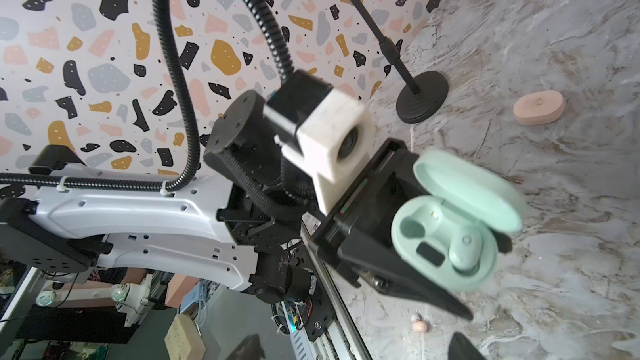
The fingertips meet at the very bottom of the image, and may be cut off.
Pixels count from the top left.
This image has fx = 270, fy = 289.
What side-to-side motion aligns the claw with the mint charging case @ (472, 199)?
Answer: About 0.063m right.
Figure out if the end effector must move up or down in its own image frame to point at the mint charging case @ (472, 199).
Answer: Up, as the camera sees it.
